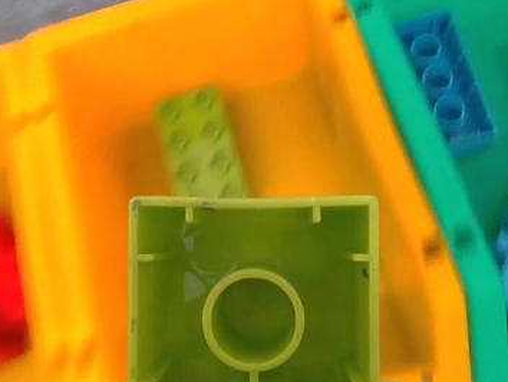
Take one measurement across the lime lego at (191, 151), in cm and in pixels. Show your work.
True span ≈ 3.3 cm
Endpoints: (164, 159), (234, 139)
Apparent span = sqrt((234 - 164)^2 + (159 - 139)^2) = 73 px
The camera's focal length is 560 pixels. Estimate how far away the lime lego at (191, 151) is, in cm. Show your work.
Distance = focal length * true span / apparent span = 560 * 3.3 / 73 = 25.3 cm
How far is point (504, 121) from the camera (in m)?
0.26
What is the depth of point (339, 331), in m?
0.08
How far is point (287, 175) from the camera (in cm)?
26.4
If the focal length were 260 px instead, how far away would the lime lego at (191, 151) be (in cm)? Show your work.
Distance = focal length * true span / apparent span = 260 * 3.3 / 73 = 11.8 cm
